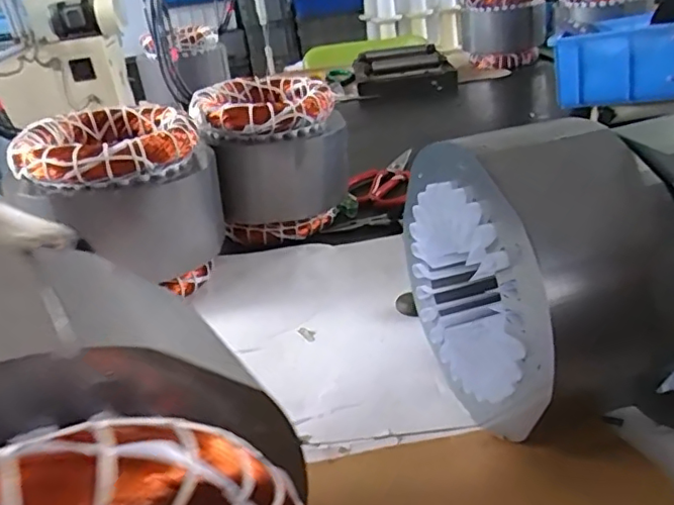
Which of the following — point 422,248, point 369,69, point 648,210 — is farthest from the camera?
point 369,69

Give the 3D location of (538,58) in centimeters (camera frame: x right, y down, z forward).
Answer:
(37.1, -35.9, 106.5)

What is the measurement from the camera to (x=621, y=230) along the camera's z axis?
0.828 ft

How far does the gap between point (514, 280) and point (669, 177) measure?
82 mm

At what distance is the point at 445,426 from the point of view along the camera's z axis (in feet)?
1.053

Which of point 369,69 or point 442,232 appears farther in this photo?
point 369,69

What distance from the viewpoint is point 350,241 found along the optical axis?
54.5 centimetres

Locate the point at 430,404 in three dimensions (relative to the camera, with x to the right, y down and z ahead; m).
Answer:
(0.055, 0.089, 0.338)

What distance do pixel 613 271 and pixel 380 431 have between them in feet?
0.488

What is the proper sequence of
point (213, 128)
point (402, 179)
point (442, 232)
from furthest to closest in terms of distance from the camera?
1. point (402, 179)
2. point (213, 128)
3. point (442, 232)

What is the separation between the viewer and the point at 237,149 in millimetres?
500

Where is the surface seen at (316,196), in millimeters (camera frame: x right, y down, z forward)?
(-19, -52, 543)

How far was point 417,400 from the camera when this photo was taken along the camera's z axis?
343 millimetres

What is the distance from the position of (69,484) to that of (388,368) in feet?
0.874

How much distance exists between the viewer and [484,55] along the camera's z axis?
107.4 centimetres

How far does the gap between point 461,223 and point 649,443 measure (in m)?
0.149

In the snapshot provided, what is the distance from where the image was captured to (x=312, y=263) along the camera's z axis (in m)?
0.513

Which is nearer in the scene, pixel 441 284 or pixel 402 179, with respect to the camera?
pixel 441 284

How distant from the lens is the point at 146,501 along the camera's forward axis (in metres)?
0.124

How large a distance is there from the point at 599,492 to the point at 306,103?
0.375 meters

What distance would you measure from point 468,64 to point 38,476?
1.091 meters

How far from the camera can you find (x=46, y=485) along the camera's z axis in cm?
11.6

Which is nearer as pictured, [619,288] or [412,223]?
[619,288]
